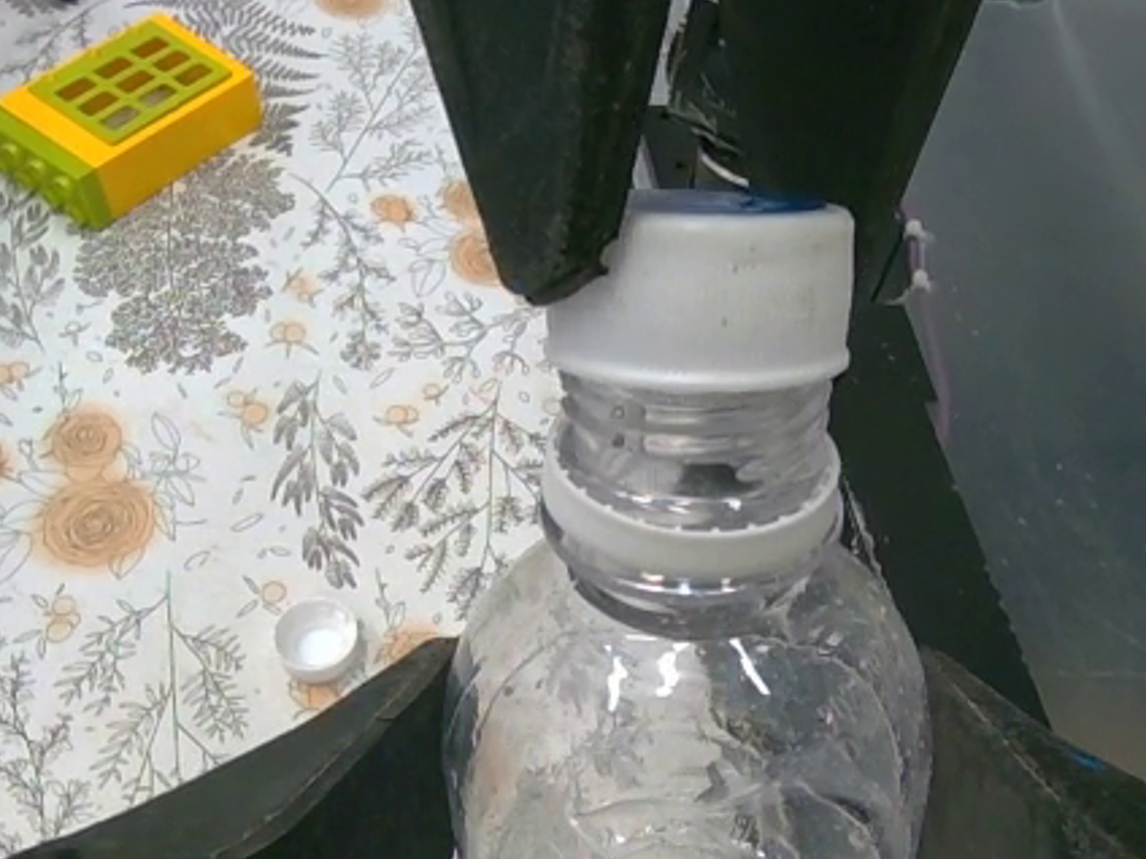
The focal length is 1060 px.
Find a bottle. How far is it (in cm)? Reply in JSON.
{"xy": [685, 744], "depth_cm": 11.0}
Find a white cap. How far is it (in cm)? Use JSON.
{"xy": [723, 293], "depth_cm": 9.1}
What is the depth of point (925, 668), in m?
0.134
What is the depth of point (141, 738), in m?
0.382
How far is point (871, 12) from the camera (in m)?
0.096
